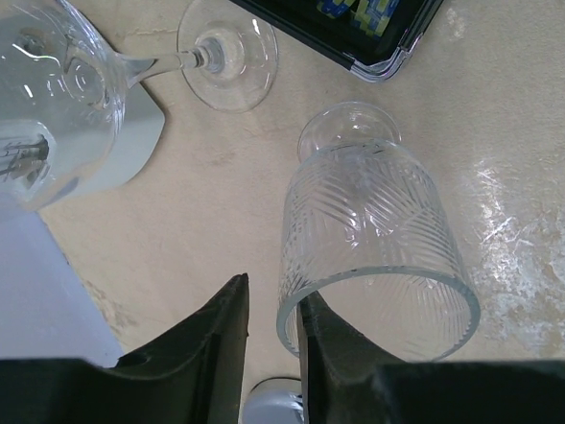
From the viewpoint of this photo, the point at (365,414) is 4.2 cm away.
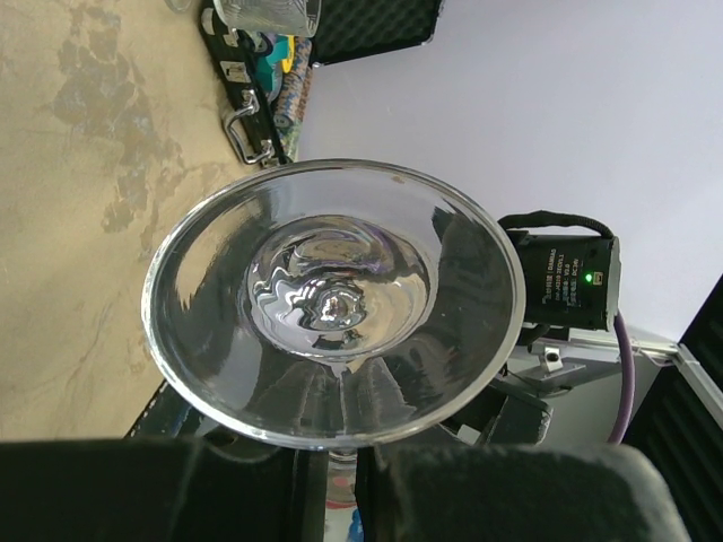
From the viewpoint of this photo, the point at (375,89) is 82.5 cm away.
